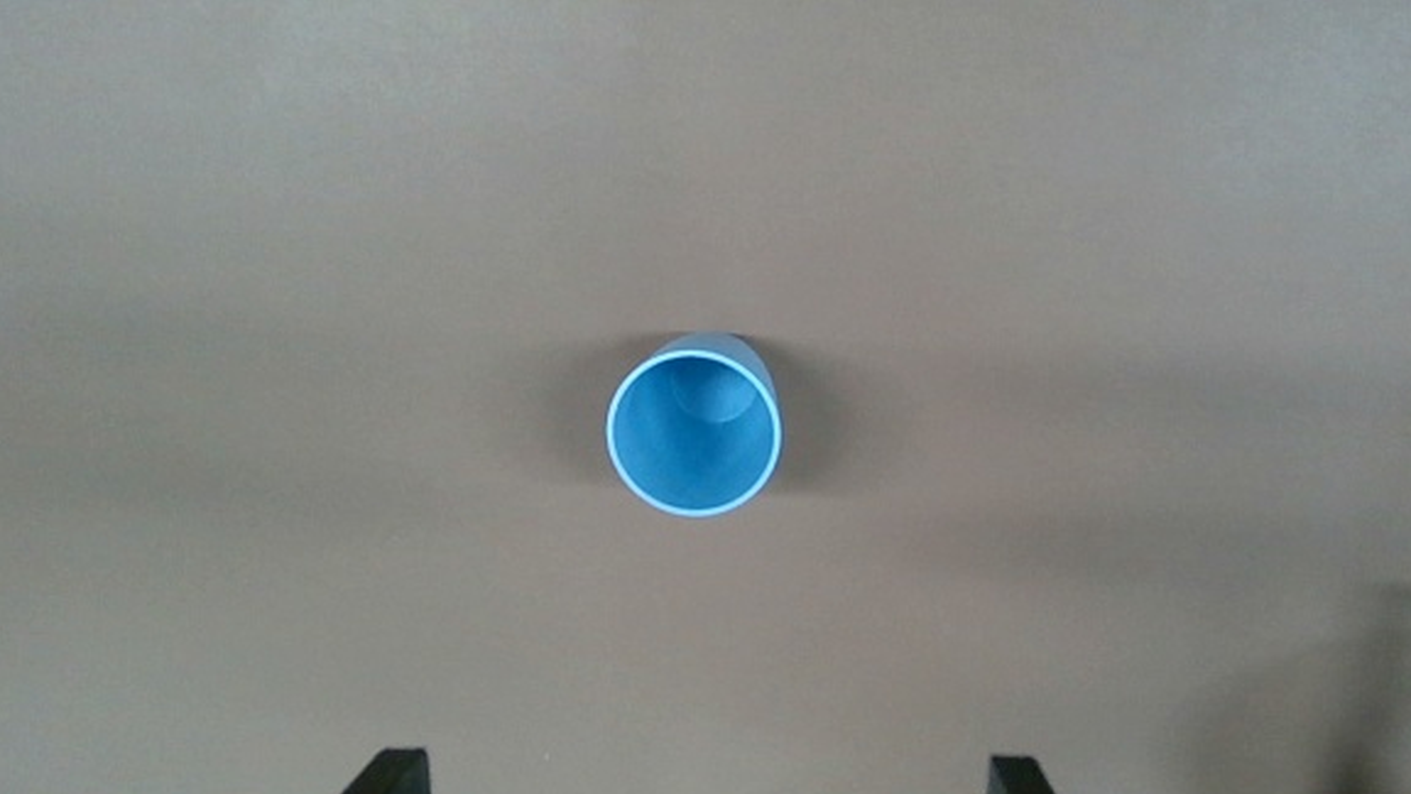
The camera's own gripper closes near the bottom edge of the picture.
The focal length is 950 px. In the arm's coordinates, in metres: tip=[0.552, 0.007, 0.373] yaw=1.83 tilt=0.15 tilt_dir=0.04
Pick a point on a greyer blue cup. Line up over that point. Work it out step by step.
Greyer blue cup: pixel (694, 434)
Going straight down, the gripper lands at: (770, 405)
Error right in the image: about -0.044 m
Error up in the image: about -0.034 m
Image right, in the arm's axes = (cos(yaw), sin(yaw)) = (cos(1.83), sin(1.83)) = (-0.256, 0.967)
Image up, in the arm's axes = (-sin(yaw), cos(yaw)) = (-0.967, -0.256)
Move = error right * image right + error up * image up = -0.044 * (-0.256, 0.967) + (-0.034) * (-0.967, -0.256) = (0.044, -0.034) m
Target = tip + move = (0.552, 0.007) + (0.044, -0.034) = (0.596, -0.027) m
Distance to move = sqrt(0.044^2 + (-0.034)^2) = 0.056 m
Lined up already (within 0.02 m)? 0.056 >= 0.02, so no
